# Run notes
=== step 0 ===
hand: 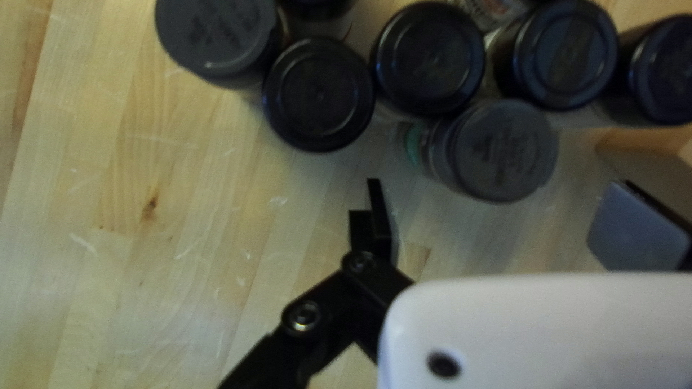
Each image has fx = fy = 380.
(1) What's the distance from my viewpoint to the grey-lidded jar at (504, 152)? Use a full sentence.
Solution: Seen from the camera, the grey-lidded jar at (504, 152) lies at a depth of 15.0 cm.
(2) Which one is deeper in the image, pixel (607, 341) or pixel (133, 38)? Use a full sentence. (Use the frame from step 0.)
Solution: Of the pair pixel (133, 38) and pixel (607, 341), the one farther out is pixel (133, 38).
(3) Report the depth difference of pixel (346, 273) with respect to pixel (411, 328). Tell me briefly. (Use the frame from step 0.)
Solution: Relative to pixel (411, 328), pixel (346, 273) is further back by 3.1 cm.
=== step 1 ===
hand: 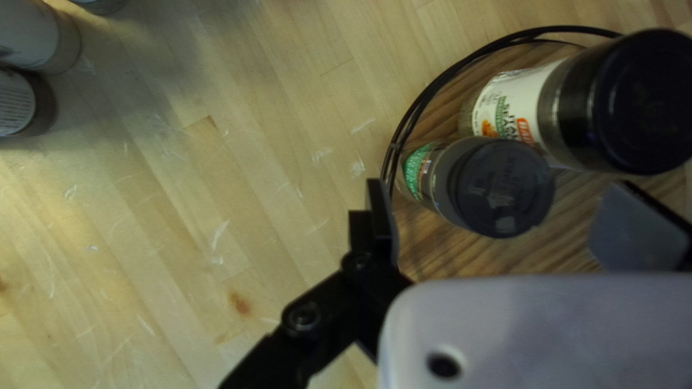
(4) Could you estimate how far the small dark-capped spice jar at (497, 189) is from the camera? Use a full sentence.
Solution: In this image, the depth of the small dark-capped spice jar at (497, 189) is roughly 15.3 cm.
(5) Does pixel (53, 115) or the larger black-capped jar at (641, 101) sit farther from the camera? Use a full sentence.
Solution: Of pixel (53, 115) and the larger black-capped jar at (641, 101), the more remote from the camera is pixel (53, 115).
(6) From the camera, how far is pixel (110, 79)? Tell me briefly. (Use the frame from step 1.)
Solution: Measured from the camera, pixel (110, 79) is 26.6 cm away.
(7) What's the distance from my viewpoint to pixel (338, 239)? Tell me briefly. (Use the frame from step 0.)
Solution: Looking through the camera, pixel (338, 239) is about 26.7 cm away.
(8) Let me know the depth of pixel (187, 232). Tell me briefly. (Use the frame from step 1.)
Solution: The range from the camera to pixel (187, 232) is 28.1 cm.
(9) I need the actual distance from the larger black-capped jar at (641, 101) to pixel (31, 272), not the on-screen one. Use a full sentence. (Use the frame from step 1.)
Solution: Going straight from the larger black-capped jar at (641, 101) to pixel (31, 272) covers 37.1 cm.
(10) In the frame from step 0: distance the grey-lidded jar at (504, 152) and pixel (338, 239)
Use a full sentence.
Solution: The distance separating the grey-lidded jar at (504, 152) and pixel (338, 239) is roughly 14.3 cm.
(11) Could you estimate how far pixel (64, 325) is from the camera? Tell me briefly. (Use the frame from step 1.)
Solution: Measured from the camera, pixel (64, 325) is 28.1 cm away.
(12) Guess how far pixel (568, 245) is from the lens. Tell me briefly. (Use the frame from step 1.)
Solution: The z-distance from the camera to pixel (568, 245) is 28.3 cm.
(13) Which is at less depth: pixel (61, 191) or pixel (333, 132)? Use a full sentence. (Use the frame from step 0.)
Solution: Of pixel (333, 132) and pixel (61, 191), the one nearer the lens is pixel (333, 132).
